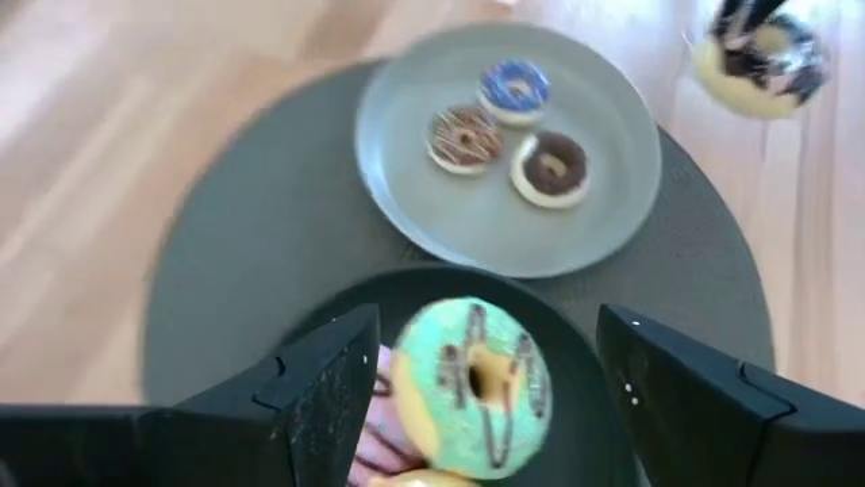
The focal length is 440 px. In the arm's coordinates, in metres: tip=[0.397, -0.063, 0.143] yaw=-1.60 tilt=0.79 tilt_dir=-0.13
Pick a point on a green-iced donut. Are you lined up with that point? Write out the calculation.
Green-iced donut: pixel (473, 386)
Where the gripper would land if it went straight down: (441, 379)
Gap right in the image: about 0.015 m
Gap up in the image: about -0.002 m
Image right, in the arm's axes = (cos(yaw), sin(yaw)) = (cos(-1.60), sin(-1.60)) = (-0.029, -1.000)
Image up, in the arm's axes = (-sin(yaw), cos(yaw)) = (1.000, -0.029)
Move = gap right * image right + gap up * image up = 0.015 * (-0.029, -1.000) + (-0.002) * (1.000, -0.029) = (-0.002, -0.015) m
Goal = tip + move = (0.397, -0.063) + (-0.002, -0.015) = (0.395, -0.078) m
Length of the move = sqrt((-0.002)^2 + (-0.015)^2) = 0.015 m
Lined up (within 0.02 m)? 0.015 < 0.02, so yes
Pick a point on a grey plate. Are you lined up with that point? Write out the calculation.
Grey plate: pixel (406, 203)
Where the gripper would land if it went straight down: (441, 379)
Gap right in the image: about -0.017 m
Gap up in the image: about 0.117 m
Image right, in the arm's axes = (cos(yaw), sin(yaw)) = (cos(-1.60), sin(-1.60)) = (-0.029, -1.000)
Image up, in the arm's axes = (-sin(yaw), cos(yaw)) = (1.000, -0.029)
Move = gap right * image right + gap up * image up = -0.017 * (-0.029, -1.000) + 0.117 * (1.000, -0.029) = (0.117, 0.014) m
Goal = tip + move = (0.397, -0.063) + (0.117, 0.014) = (0.514, -0.049) m
Length of the move = sqrt(0.117^2 + 0.014^2) = 0.118 m
Lined up (within 0.02 m)? 0.118 >= 0.02, so no
